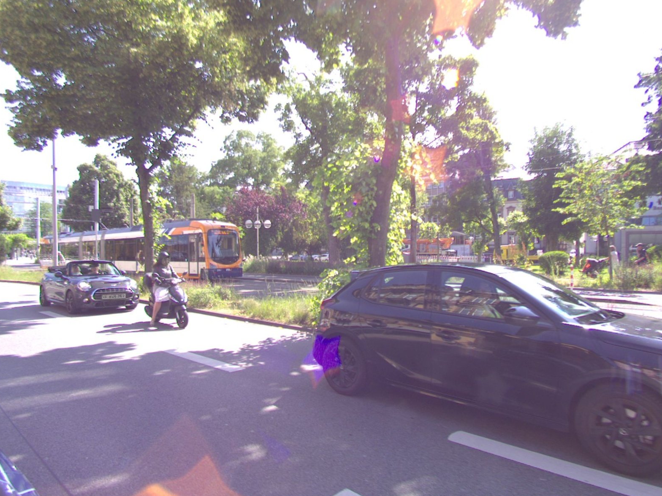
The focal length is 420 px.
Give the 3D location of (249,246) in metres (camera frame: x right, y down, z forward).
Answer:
(-7.51, -0.16, 38.99)

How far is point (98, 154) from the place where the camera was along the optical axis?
6090 centimetres

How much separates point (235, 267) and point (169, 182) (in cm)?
2509

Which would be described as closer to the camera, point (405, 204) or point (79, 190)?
point (405, 204)

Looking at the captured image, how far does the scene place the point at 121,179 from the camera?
6042 centimetres

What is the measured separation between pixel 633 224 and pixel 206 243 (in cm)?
1887

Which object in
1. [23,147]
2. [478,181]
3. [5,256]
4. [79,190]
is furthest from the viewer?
[79,190]

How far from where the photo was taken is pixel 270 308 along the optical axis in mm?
9791

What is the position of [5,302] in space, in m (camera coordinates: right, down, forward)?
(-10.46, 1.71, 13.43)

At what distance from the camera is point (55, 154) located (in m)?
22.3

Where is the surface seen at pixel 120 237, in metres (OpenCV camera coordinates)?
(-14.04, -0.67, 27.96)

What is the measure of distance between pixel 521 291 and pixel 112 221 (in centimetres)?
6346

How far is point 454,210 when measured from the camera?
42721 mm

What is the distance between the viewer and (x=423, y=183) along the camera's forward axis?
8795mm

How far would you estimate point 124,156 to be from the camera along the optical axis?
1376cm

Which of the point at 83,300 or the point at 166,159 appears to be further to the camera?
the point at 166,159

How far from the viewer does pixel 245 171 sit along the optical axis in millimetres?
67360

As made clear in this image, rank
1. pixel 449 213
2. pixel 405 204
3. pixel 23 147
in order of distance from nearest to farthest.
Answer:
pixel 405 204
pixel 23 147
pixel 449 213

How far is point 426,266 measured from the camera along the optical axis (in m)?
4.23

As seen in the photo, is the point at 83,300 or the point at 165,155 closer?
the point at 83,300

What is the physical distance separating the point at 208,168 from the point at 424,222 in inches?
2293

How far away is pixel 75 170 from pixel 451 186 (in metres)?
51.4

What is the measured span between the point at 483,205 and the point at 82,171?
5378 centimetres
